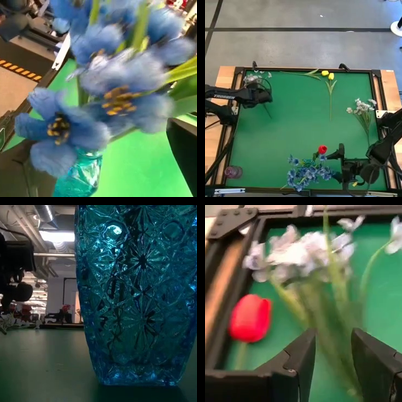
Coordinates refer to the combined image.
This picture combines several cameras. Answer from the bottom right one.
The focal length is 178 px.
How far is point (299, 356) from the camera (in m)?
0.069
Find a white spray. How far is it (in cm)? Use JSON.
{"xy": [298, 257], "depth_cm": 19.7}
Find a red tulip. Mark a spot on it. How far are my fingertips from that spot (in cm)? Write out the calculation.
Where the fingertips would meet: at (328, 336), depth ≈ 11.0 cm
Red tulip: at (249, 316), depth ≈ 16.9 cm
Forward = object depth - fingertip depth = 16.9 - 11.0 = 5.9 cm
Right of the fingertips ≈ -7.0 cm
Down from the fingertips ≈ -0.8 cm
Distance = √(forward² + right² + down²) = √(5.9² + (-7.0)² + (-0.8)²) = 9.2 cm
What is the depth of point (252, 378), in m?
0.035
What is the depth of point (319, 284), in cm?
19.3
